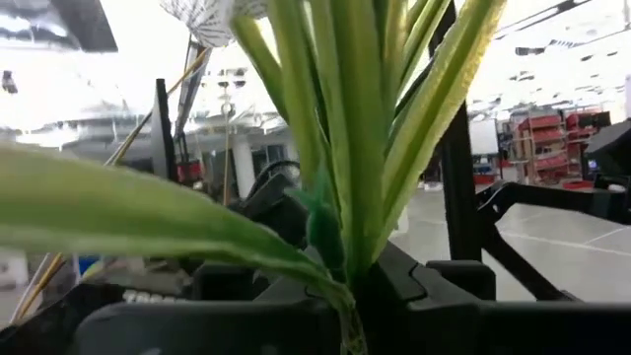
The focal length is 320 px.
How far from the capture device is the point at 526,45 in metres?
4.147

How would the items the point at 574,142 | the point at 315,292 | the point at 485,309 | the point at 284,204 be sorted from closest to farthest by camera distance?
the point at 485,309 → the point at 315,292 → the point at 284,204 → the point at 574,142

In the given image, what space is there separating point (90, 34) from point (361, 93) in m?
4.008

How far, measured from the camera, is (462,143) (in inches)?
15.98

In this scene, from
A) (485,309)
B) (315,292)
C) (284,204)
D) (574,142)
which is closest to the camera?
(485,309)

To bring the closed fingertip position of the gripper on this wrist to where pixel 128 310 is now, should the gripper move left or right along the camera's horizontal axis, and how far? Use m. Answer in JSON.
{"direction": "left", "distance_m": 0.031}

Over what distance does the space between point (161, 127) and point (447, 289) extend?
27.41 inches

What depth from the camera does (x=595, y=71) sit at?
401.0 centimetres

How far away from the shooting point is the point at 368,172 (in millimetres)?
73

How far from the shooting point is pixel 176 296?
11.52 inches

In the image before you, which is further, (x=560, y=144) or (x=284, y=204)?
(x=560, y=144)

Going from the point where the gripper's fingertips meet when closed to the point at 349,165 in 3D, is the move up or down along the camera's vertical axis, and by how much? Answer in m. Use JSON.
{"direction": "up", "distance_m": 0.023}

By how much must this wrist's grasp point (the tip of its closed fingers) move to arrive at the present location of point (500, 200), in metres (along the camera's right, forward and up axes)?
(0.292, 0.417, -0.014)

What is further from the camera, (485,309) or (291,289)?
(291,289)

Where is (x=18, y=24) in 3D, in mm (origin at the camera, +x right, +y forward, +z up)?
(-2736, 2894, 1428)

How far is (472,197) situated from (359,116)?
1.325ft

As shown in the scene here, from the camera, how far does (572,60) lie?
13.279 ft

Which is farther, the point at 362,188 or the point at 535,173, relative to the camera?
the point at 535,173

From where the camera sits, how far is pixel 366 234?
7.8 centimetres

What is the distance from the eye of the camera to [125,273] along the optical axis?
314 mm

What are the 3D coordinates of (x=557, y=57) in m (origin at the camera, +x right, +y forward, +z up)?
(3.093, 4.084, 1.592)

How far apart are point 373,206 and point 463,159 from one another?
1.245 ft

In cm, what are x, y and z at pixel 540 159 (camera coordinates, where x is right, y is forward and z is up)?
(303.7, 432.0, 29.4)

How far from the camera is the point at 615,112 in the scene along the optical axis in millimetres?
4025

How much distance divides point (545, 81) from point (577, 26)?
0.694 meters

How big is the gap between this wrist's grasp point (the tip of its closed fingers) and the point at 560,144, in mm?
5278
